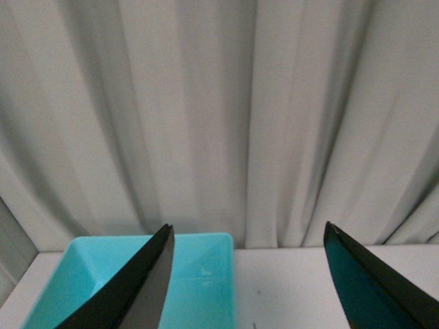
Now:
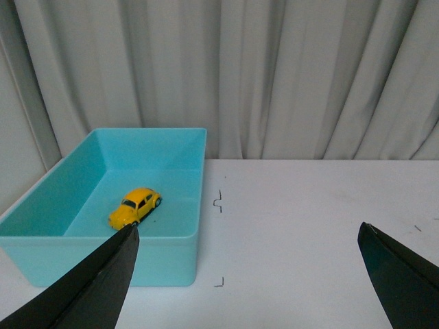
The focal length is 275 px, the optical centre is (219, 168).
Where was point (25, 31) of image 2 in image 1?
out of view
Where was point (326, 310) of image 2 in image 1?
out of view
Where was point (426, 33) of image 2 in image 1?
out of view
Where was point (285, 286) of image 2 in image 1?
out of view
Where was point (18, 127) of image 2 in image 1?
out of view
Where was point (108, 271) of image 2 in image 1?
on the gripper
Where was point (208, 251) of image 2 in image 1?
out of view
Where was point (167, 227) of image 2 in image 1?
out of view
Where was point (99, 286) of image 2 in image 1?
on the gripper
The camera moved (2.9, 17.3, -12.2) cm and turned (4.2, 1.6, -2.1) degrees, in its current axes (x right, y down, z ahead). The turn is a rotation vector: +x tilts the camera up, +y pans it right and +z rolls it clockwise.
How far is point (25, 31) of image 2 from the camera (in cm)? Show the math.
Match in image 1: out of view, so can't triangulate
Estimated depth ≈ 45.6 cm
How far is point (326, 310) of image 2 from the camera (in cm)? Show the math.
Match in image 1: out of view, so can't triangulate
Estimated depth ≈ 34.6 cm
